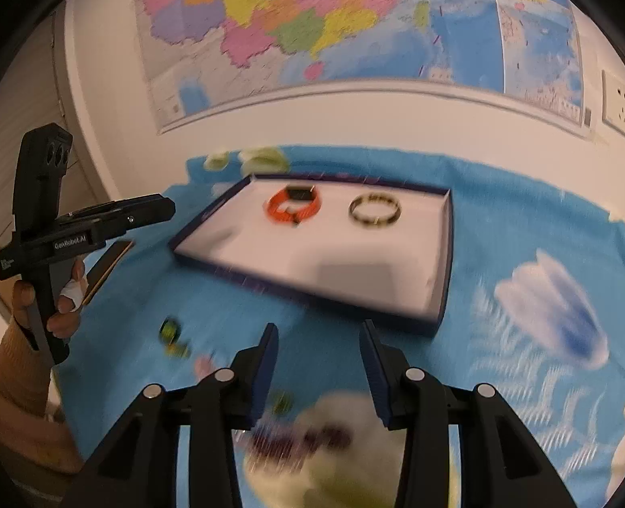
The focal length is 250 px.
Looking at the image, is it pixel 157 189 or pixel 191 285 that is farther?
pixel 157 189

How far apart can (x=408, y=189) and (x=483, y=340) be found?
7.72 inches

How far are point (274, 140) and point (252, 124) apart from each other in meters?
0.06

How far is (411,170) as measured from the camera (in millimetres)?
319

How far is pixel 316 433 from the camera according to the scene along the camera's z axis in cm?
12.3

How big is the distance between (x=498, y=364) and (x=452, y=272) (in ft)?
0.32

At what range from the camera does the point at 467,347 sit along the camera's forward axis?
0.15 m

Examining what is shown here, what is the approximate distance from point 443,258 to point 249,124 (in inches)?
16.37

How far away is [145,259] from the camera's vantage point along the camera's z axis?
0.30 metres

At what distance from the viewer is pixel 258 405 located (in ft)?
0.23

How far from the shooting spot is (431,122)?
0.28m

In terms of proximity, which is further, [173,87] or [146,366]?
[173,87]

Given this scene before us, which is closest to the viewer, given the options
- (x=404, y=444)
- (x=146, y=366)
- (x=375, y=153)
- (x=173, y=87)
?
(x=404, y=444)

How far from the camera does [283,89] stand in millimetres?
347

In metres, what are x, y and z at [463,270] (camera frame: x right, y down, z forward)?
(0.141, 0.013, 0.199)

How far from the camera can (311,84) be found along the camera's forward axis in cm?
32.2

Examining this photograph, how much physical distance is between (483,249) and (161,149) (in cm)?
80.4

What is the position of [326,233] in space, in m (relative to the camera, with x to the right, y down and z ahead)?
(0.015, -0.023, 0.269)

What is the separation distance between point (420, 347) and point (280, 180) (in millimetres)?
298

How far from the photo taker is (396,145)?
32.9 centimetres

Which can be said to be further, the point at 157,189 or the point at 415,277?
the point at 157,189

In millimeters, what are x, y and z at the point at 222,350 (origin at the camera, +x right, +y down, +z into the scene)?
(-75, 78, 181)

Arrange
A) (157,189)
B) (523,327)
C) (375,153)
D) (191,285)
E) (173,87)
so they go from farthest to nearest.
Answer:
(157,189), (173,87), (375,153), (191,285), (523,327)
